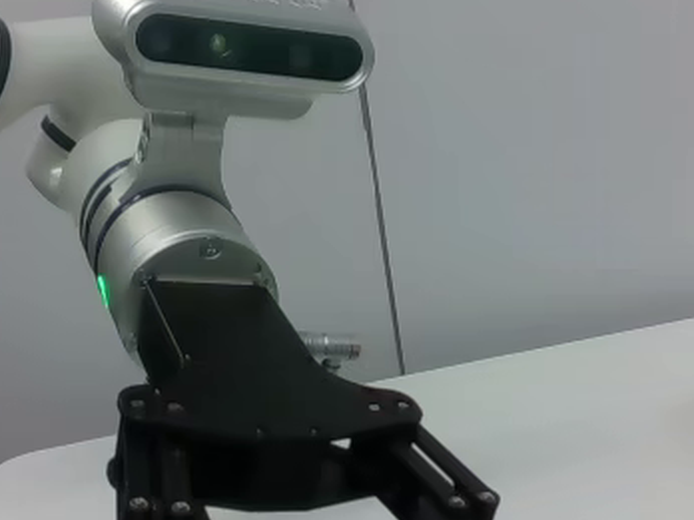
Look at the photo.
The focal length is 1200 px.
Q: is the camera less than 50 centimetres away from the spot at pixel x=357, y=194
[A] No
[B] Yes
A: A
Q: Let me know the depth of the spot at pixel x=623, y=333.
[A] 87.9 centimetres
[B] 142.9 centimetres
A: A
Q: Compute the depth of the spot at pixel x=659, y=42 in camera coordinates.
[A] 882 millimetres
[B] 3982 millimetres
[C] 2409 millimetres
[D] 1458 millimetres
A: A
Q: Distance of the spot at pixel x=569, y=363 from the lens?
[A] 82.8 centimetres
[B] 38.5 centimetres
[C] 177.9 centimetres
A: A
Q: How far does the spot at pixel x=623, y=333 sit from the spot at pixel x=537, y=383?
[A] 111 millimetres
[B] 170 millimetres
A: A
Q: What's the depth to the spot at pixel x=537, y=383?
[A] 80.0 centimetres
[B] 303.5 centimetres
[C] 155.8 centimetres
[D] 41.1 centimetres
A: A
